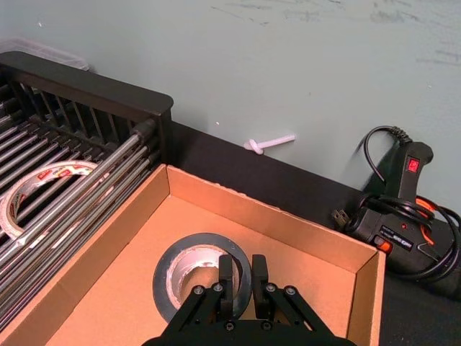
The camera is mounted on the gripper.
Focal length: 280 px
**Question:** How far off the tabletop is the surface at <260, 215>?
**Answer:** Its height is 1.0 inches.

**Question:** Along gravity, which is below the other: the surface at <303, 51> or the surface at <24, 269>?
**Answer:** The surface at <24, 269> is lower.

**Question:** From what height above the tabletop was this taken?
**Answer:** It's 9.0 inches up.

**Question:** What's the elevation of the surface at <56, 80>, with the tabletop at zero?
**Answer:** Its height is 3.6 inches.

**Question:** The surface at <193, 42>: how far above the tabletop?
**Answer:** Its height is 4.3 inches.

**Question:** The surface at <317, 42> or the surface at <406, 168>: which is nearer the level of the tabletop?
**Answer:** It's the surface at <406, 168>.

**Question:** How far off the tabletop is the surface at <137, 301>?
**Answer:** Its height is 0.0 inches.

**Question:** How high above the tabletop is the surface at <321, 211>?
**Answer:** Its height is 0.0 inches.

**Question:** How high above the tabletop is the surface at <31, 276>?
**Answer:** Its height is 2.0 inches.

